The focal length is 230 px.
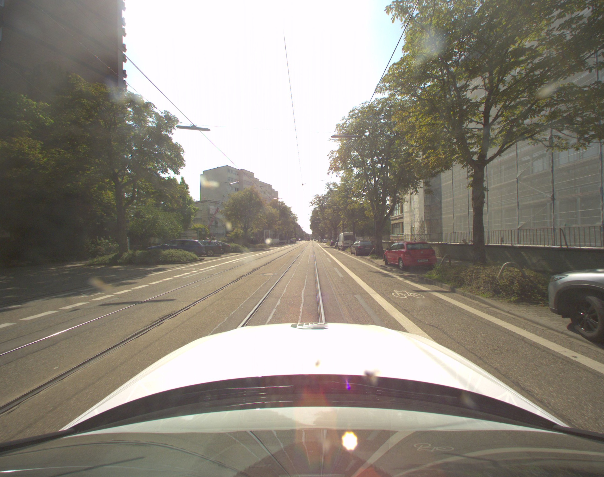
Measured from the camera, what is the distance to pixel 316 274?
976 cm

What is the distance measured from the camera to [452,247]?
14.6 metres

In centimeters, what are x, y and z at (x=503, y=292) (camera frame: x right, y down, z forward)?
(485, 134, 554)

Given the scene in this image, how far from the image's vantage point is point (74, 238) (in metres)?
16.1

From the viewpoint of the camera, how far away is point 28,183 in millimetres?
13081

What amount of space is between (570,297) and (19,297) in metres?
13.2

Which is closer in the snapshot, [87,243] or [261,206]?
[87,243]

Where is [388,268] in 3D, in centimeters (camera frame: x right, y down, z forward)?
(430, 165, 1188)

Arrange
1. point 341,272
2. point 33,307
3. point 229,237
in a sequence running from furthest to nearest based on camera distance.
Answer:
point 229,237, point 341,272, point 33,307

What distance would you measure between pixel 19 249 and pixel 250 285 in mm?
16909

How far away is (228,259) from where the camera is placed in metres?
18.2

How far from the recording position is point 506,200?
1922cm

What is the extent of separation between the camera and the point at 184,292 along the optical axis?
668cm

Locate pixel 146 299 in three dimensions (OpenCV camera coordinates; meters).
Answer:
(-4.21, 1.61, 5.94)

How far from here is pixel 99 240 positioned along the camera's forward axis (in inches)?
864

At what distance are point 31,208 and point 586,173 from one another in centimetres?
3448

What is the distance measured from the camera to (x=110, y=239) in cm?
1927

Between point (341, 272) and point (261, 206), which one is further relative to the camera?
point (261, 206)

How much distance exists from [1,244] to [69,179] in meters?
8.61

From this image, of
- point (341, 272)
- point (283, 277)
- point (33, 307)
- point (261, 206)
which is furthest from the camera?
point (261, 206)

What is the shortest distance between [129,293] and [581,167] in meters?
26.0

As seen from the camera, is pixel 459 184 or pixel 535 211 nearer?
pixel 535 211

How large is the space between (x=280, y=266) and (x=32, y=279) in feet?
34.2
